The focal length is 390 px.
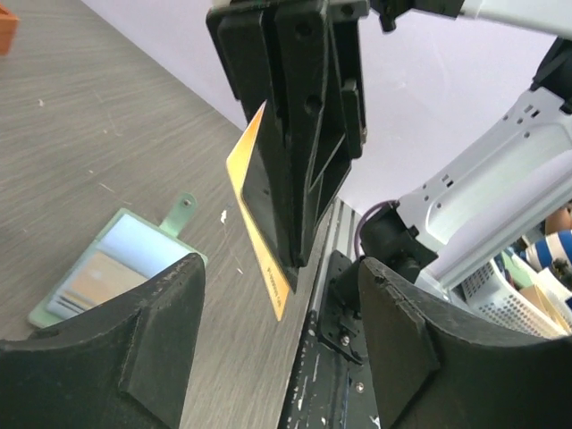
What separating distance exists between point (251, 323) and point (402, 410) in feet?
1.052

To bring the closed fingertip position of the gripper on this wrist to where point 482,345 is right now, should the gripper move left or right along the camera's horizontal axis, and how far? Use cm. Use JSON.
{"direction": "right", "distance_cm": 3.3}

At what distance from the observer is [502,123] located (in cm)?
40.8

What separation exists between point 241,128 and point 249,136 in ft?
2.076

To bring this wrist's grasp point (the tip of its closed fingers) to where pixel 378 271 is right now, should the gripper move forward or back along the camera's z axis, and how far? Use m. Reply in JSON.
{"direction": "back", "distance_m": 0.026}

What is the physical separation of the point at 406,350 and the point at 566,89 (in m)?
0.393

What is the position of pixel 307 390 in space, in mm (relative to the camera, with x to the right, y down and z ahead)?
(21, 174, 381)

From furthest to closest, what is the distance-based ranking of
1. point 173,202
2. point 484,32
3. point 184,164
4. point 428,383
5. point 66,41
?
1. point 484,32
2. point 66,41
3. point 184,164
4. point 173,202
5. point 428,383

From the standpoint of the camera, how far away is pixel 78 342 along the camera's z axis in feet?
0.217

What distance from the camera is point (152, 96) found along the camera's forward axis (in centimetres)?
62.2

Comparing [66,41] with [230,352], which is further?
[66,41]

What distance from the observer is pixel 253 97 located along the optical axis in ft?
0.623

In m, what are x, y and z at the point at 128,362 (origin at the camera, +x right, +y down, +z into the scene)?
(-0.032, 0.030, 0.077)

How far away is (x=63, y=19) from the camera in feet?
2.027

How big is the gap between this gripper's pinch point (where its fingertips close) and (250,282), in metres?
0.305

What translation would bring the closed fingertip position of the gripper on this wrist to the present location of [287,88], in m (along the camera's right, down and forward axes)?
(0.003, -0.079, 0.035)

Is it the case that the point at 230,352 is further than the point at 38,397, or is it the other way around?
the point at 230,352

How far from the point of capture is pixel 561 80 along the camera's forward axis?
0.367m

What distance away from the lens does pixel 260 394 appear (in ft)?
1.129

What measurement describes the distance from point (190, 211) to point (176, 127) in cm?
23.1

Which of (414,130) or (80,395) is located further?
(414,130)

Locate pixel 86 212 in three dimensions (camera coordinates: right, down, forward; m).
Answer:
(-0.191, -0.002, 0.369)

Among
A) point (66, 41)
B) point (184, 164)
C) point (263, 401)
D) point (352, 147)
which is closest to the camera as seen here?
point (352, 147)

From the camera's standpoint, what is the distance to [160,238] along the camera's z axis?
0.394 m

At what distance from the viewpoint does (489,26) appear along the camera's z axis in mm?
630

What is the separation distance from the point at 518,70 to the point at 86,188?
0.686 meters

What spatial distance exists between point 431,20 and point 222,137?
403 millimetres
